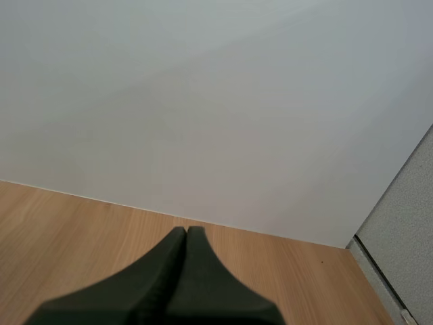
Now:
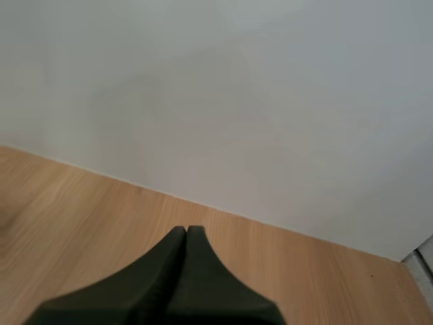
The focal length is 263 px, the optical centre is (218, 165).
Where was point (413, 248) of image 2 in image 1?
[352, 235]
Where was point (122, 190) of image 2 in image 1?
[90, 207]
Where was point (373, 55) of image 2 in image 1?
[293, 76]
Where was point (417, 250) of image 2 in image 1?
[356, 236]
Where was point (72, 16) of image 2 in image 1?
[41, 52]
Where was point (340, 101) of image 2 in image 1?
[274, 113]
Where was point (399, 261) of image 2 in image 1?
[344, 248]
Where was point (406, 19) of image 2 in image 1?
[311, 50]
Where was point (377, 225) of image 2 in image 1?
[321, 217]
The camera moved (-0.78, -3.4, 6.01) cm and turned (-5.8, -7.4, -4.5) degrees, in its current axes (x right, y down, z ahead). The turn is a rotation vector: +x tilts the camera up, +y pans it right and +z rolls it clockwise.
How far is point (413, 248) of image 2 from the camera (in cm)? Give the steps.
In image 1: (352, 235)
Lens distortion: small
With the camera's turn undone = (352, 235) rotated by (5.8, 7.4, 4.5) degrees = (389, 223)
Shift in y = 223 - 248 = -25 px
Pixels from centre = 223 - 165 = 58 px
Depth = (focal length * move down - pixels from centre * move ahead) / shift = (263 * (-3.4) - 58 * 6.01) / (-25) = (-894.2 - 348.58) / (-25) = -1242.78 / (-25) = 49.7 cm
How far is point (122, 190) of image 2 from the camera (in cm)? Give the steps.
In image 1: (90, 207)
Lens distortion: small
With the camera's turn undone = (90, 207) rotated by (5.8, 7.4, 4.5) degrees = (129, 170)
Shift in y = 170 - 190 = -20 px
Pixels from centre = 170 - 165 = 5 px
Depth = (focal length * move down - pixels from centre * move ahead) / shift = (263 * (-3.4) - 5 * 6.01) / (-20) = (-894.2 - 30.05) / (-20) = -924.25 / (-20) = 46.2 cm
